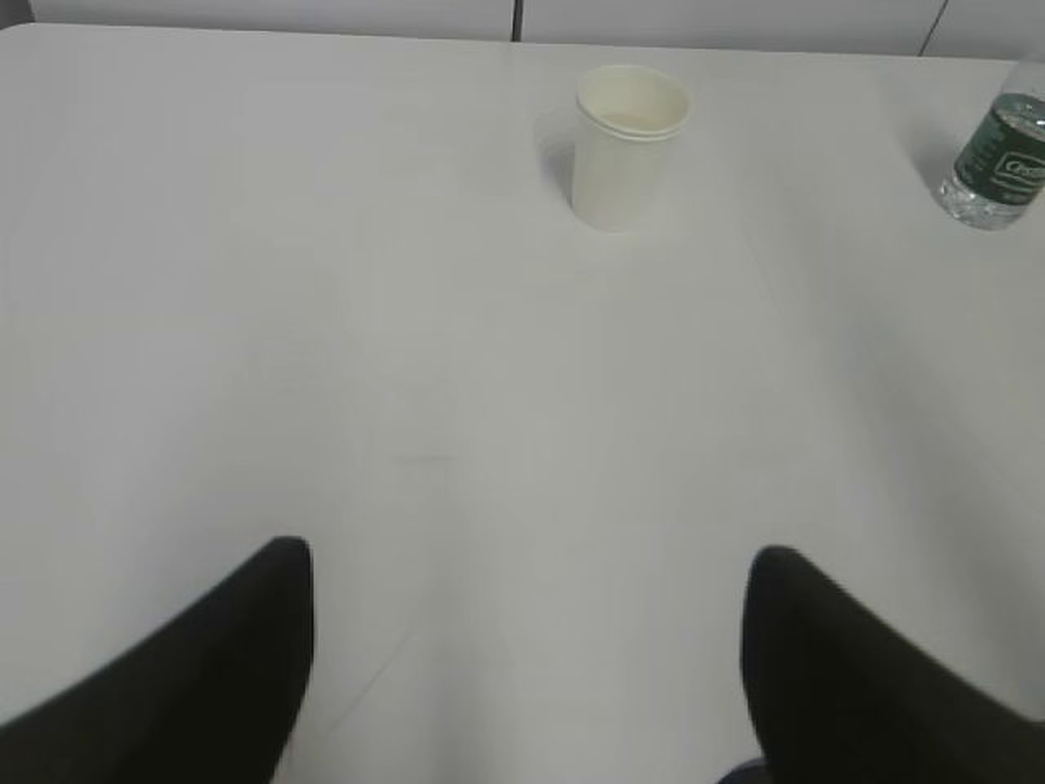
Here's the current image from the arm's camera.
Along the camera's viewing axis, the cup seen at <632, 106> is 52.3 centimeters out.
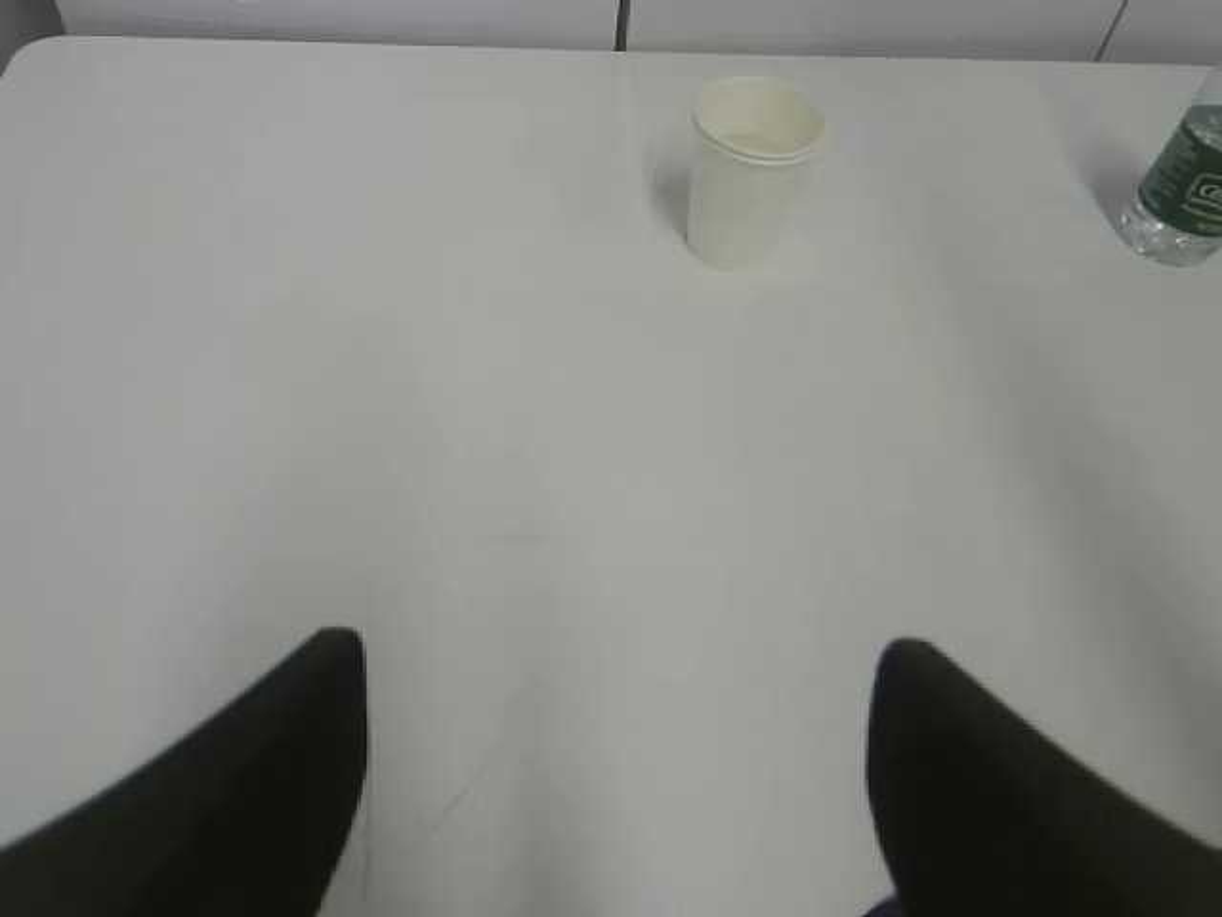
Along the camera's viewing axis, the cup seen at <757, 123> is 52.2 centimeters out.
